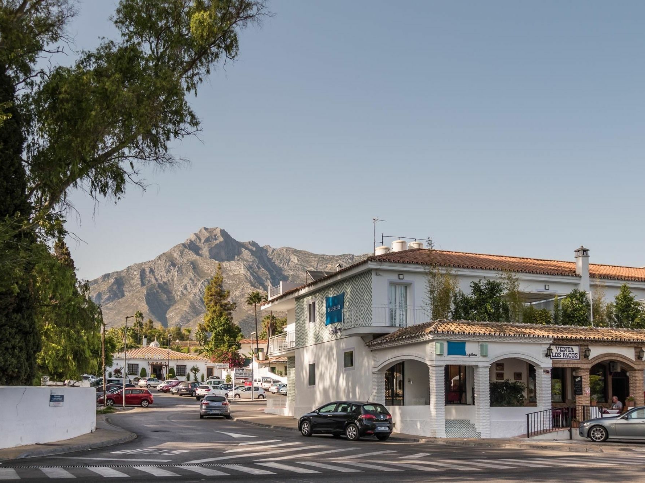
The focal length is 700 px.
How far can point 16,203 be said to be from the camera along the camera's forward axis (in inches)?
861

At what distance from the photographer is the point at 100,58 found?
76.6ft

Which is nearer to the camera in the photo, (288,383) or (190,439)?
(190,439)

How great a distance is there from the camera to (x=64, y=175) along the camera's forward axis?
73.3 ft

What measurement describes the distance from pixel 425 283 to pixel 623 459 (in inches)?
651

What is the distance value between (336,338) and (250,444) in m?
13.6

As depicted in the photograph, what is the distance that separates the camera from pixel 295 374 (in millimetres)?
43089

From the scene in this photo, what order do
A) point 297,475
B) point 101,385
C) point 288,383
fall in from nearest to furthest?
point 297,475 < point 288,383 < point 101,385

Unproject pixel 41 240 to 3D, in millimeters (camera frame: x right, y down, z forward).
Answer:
(-8728, -44, 21866)

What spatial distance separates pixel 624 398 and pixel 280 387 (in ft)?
161

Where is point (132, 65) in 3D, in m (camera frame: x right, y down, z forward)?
(-6.32, -5.88, 23.40)

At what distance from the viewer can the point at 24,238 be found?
1924cm

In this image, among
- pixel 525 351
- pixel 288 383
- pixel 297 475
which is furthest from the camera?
pixel 288 383

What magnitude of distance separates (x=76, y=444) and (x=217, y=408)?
63.8ft

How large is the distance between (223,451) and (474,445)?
385 inches

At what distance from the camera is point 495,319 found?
34.1m

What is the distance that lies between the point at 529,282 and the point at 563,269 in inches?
127

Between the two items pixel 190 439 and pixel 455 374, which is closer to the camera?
pixel 190 439

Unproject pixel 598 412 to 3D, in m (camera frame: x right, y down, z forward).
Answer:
(11.70, 7.27, 29.88)

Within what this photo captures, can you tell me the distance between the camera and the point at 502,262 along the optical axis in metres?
38.4

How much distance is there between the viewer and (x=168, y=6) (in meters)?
24.3

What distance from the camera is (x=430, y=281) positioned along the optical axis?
34.8 meters
